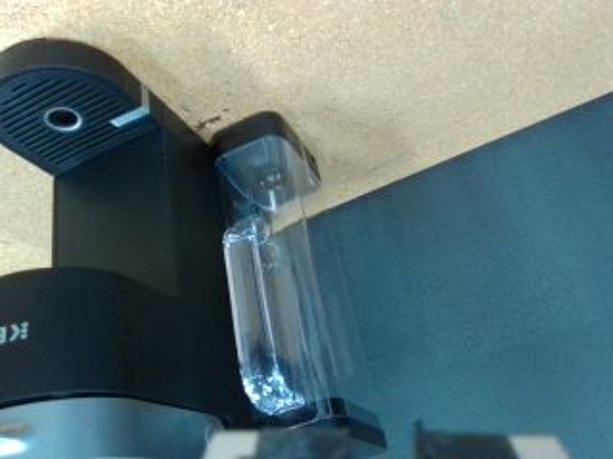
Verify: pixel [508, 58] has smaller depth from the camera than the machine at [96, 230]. No
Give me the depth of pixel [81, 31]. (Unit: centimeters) I'd estimate 44.1 cm.
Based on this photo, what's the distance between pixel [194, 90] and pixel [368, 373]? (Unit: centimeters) Around 34.6 cm.
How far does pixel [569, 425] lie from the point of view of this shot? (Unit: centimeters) Its depth is about 54.7 cm.
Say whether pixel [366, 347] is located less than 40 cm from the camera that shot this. No
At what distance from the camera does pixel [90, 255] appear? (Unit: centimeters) Somewhere near 47.5 cm.
